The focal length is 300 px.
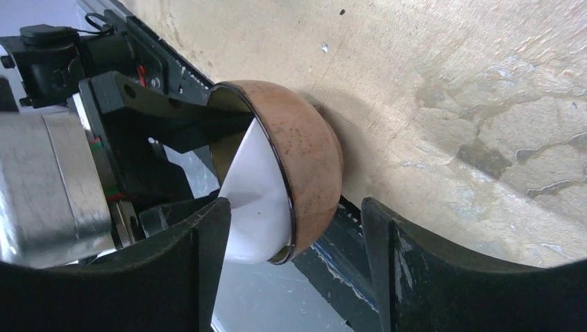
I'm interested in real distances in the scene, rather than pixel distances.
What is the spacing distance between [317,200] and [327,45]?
109 millimetres

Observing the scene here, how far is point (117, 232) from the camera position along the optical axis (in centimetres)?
14.1

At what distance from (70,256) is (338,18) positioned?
0.609ft

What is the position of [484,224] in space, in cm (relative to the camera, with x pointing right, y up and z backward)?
(10.6, -3.1, -17.0)

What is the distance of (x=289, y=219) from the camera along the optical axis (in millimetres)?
165

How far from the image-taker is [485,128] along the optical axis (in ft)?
0.501

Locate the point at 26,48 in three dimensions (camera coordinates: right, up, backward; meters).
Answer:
(-0.305, 0.138, -0.333)

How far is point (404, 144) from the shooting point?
0.189 m

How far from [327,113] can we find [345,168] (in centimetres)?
4.4

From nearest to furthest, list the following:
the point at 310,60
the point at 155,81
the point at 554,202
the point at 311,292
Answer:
the point at 554,202 → the point at 310,60 → the point at 311,292 → the point at 155,81

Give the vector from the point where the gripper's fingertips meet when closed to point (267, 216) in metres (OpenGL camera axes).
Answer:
(-0.016, -0.010, -0.015)

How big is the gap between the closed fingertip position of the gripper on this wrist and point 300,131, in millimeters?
40

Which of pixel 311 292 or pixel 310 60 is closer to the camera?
pixel 310 60

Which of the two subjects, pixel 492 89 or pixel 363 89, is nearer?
pixel 492 89

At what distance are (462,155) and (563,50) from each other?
0.063m

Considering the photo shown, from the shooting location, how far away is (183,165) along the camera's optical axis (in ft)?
1.525

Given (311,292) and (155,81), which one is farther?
(155,81)

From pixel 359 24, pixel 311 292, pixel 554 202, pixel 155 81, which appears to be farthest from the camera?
pixel 155 81

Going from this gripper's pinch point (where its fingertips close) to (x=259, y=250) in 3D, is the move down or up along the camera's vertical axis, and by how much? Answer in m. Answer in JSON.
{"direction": "down", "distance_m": 0.031}

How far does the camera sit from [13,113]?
0.277 ft

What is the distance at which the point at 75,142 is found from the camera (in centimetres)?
9.2

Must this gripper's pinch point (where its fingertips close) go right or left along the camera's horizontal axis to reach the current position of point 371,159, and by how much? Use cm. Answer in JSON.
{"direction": "right", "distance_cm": 5.2}

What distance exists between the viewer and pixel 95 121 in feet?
0.468

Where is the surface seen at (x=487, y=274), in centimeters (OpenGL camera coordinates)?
(3.2, -1.8, -5.1)

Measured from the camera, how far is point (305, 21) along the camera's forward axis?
0.211 m

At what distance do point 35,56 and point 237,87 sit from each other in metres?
0.317

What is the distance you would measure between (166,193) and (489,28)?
0.190m
